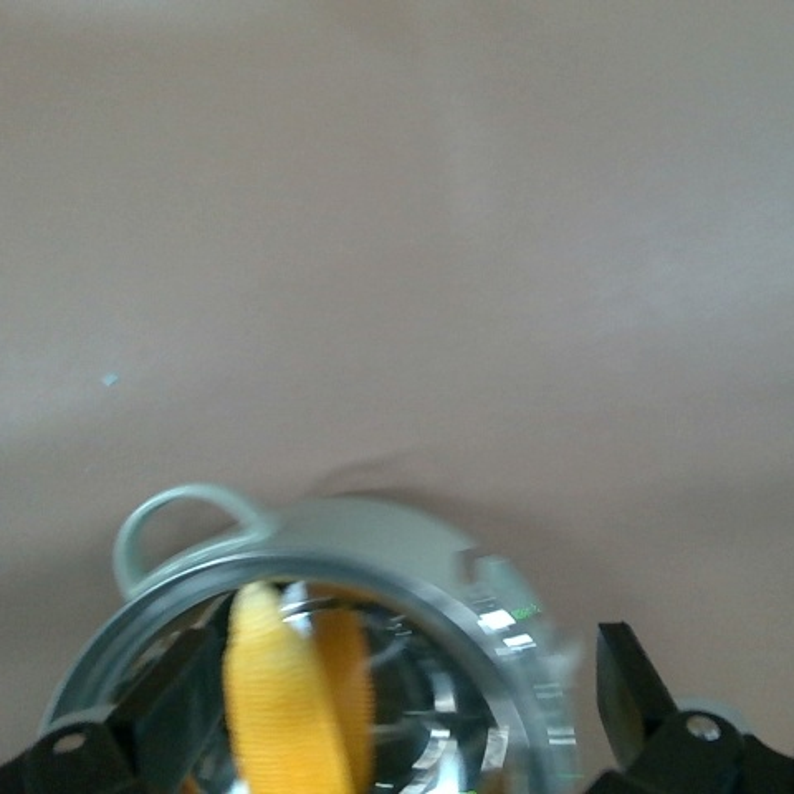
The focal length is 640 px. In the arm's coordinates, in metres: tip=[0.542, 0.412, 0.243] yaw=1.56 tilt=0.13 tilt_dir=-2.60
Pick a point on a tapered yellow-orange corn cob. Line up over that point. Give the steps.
Tapered yellow-orange corn cob: pixel (277, 712)
Where the gripper would land: (459, 492)
Offset right in the image ≈ -0.066 m
Offset up in the image ≈ -0.065 m
Image right, in the arm's axes = (cos(yaw), sin(yaw)) = (cos(1.56), sin(1.56)) = (0.011, 1.000)
Image up, in the arm's axes = (-sin(yaw), cos(yaw)) = (-1.000, 0.011)
Move = offset right * image right + offset up * image up = -0.066 * (0.011, 1.000) + (-0.065) * (-1.000, 0.011) = (0.064, -0.067) m
Target = tip + move = (0.542, 0.412) + (0.064, -0.067) = (0.606, 0.345) m
Length of the move = sqrt(0.064^2 + (-0.067)^2) = 0.093 m
Lined up to begin with (within 0.02 m)? 0.093 >= 0.02, so no
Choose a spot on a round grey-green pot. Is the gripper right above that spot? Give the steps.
Round grey-green pot: pixel (401, 554)
Where the gripper would land: (459, 492)
Offset right in the image ≈ -0.023 m
Offset up in the image ≈ -0.013 m
Image right, in the arm's axes = (cos(yaw), sin(yaw)) = (cos(1.56), sin(1.56)) = (0.011, 1.000)
Image up, in the arm's axes = (-sin(yaw), cos(yaw)) = (-1.000, 0.011)
Move = offset right * image right + offset up * image up = -0.023 * (0.011, 1.000) + (-0.013) * (-1.000, 0.011) = (0.013, -0.023) m
Target = tip + move = (0.542, 0.412) + (0.013, -0.023) = (0.555, 0.389) m
Length of the move = sqrt(0.013^2 + (-0.023)^2) = 0.026 m
Lined up (within 0.02 m)? 0.026 >= 0.02, so no
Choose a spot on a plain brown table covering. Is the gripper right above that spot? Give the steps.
Plain brown table covering: pixel (450, 215)
Where the gripper would land: (459, 492)
Offset right in the image ≈ -0.004 m
Offset up in the image ≈ 0.173 m
Image right, in the arm's axes = (cos(yaw), sin(yaw)) = (cos(1.56), sin(1.56)) = (0.011, 1.000)
Image up, in the arm's axes = (-sin(yaw), cos(yaw)) = (-1.000, 0.011)
Move = offset right * image right + offset up * image up = -0.004 * (0.011, 1.000) + 0.173 * (-1.000, 0.011) = (-0.173, -0.002) m
Target = tip + move = (0.542, 0.412) + (-0.173, -0.002) = (0.369, 0.410) m
Length of the move = sqrt((-0.173)^2 + (-0.002)^2) = 0.173 m
Lined up (within 0.02 m)? 0.173 >= 0.02, so no
